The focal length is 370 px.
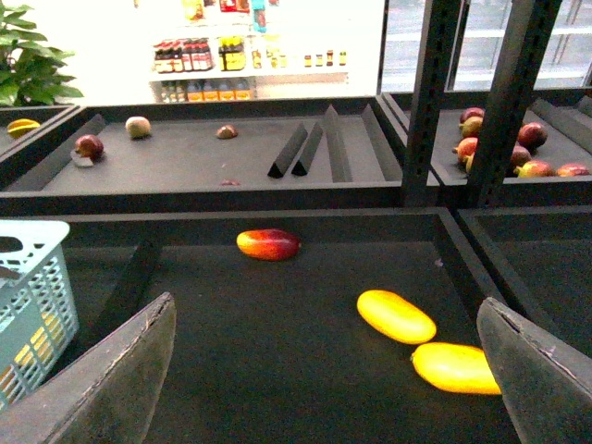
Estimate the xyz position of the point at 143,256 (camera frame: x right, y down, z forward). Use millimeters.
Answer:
(-313, 62, 753)

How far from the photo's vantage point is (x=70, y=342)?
57.8cm

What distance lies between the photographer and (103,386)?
6.7 cm

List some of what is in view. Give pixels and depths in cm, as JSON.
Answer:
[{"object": "red-and-yellow mango", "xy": [266, 244], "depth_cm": 74.4}]

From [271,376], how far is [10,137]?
1.426 m

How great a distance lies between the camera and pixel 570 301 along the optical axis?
64.3 cm

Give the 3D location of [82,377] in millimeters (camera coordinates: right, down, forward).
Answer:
(-40, 28, 68)

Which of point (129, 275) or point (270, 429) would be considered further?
point (129, 275)

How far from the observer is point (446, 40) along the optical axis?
63.9 centimetres

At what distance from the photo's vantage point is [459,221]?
0.774 m

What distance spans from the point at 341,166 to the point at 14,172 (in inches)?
37.14

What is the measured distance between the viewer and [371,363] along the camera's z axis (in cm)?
54.7

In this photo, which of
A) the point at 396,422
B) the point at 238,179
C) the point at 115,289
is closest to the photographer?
the point at 396,422

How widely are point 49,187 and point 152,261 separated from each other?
523mm

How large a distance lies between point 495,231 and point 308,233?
0.400 m

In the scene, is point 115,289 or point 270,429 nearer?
point 270,429

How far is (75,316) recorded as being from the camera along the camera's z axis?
59.8 centimetres

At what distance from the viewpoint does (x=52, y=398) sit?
0.064 m
